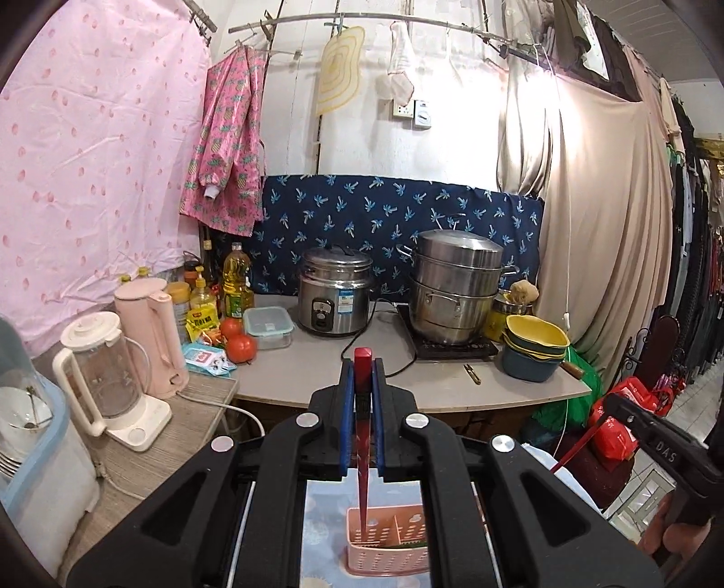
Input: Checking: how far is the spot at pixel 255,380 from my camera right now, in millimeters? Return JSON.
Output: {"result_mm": 644}
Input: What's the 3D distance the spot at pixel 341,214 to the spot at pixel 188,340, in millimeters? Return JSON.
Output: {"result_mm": 704}
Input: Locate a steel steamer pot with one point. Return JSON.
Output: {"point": [457, 271]}
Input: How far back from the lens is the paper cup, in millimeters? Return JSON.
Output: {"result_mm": null}
